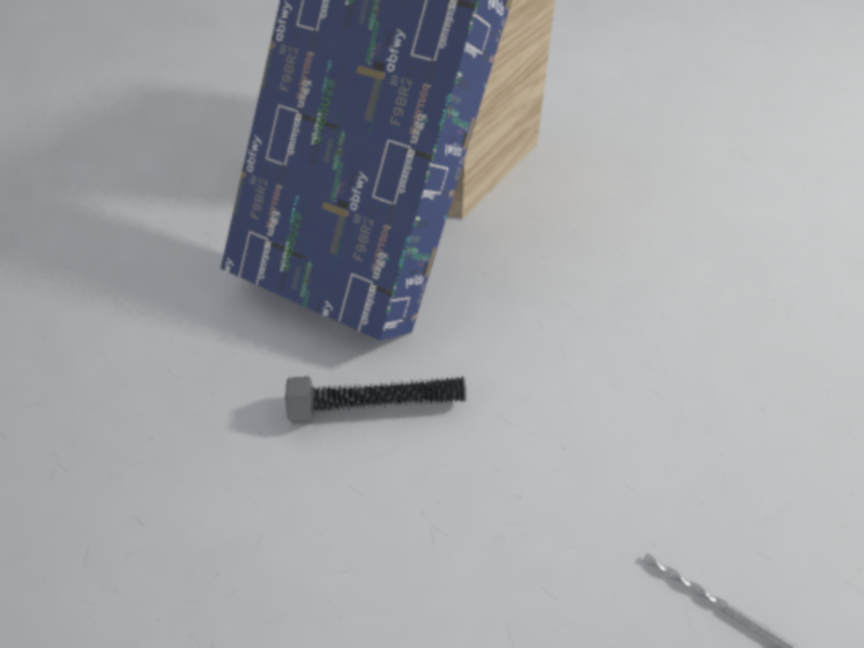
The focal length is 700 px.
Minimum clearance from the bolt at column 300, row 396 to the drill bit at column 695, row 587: 0.095 m
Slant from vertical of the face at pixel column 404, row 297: 0°
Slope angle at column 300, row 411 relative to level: 60°
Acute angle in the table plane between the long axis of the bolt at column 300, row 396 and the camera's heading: 84°
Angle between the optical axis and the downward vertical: 47°
